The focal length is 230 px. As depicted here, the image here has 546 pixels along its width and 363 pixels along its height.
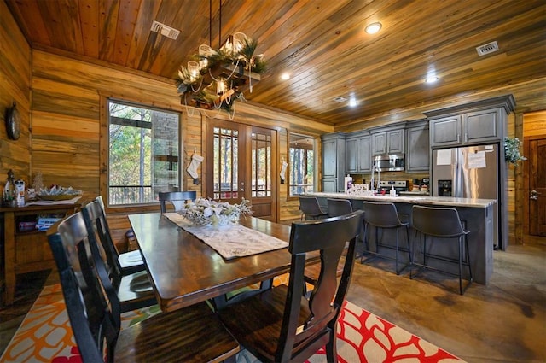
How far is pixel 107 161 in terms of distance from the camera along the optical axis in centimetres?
327

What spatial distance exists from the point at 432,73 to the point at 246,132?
3.35 m

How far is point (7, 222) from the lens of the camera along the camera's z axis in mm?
2059

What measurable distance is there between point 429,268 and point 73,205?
13.1ft

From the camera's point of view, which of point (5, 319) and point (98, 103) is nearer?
point (5, 319)

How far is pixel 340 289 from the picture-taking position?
3.62 feet

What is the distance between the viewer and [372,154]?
5.58 metres

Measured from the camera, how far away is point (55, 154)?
2.94 m

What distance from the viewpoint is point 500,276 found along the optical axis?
8.91ft

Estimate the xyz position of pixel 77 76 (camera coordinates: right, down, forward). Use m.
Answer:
(-2.62, -1.40, 3.07)

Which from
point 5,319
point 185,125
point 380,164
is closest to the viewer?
point 5,319

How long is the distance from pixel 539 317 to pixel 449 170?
2.79 meters

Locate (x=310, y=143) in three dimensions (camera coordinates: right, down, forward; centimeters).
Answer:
(114, -115, 703)

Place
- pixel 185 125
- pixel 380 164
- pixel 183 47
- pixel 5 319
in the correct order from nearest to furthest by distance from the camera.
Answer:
pixel 5 319, pixel 183 47, pixel 185 125, pixel 380 164

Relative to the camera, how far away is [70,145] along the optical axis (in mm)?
3027

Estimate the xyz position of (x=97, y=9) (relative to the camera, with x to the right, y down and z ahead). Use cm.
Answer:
(-175, -171, 229)

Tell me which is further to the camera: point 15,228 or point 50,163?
point 50,163

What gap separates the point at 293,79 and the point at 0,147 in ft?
11.8

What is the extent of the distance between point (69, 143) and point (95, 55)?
1.22m

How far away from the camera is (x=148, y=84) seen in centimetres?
362

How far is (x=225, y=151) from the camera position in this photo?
4523mm

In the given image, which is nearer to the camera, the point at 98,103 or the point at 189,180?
the point at 98,103

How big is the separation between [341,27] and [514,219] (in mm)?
4488
